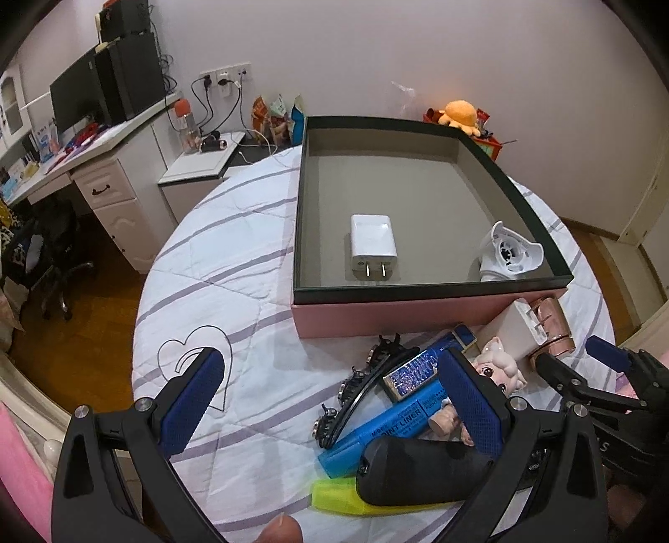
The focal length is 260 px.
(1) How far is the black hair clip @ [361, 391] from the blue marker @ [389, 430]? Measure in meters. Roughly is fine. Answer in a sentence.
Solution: Between the black hair clip @ [361, 391] and the blue marker @ [389, 430], the distance is 0.03 meters.
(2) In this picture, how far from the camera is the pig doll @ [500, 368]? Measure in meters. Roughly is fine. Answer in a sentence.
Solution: From the lens, the pig doll @ [500, 368] is about 0.13 meters away.
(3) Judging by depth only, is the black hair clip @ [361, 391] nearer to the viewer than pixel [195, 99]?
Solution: Yep
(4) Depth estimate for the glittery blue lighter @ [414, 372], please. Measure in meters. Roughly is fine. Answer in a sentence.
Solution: The distance from the camera to the glittery blue lighter @ [414, 372] is 0.16 meters.
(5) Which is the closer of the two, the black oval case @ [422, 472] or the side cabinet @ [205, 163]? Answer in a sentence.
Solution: Out of the black oval case @ [422, 472] and the side cabinet @ [205, 163], closest to the camera is the black oval case.
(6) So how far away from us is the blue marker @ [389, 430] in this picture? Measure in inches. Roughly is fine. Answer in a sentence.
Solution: In this image, the depth of the blue marker @ [389, 430] is roughly 5 inches.
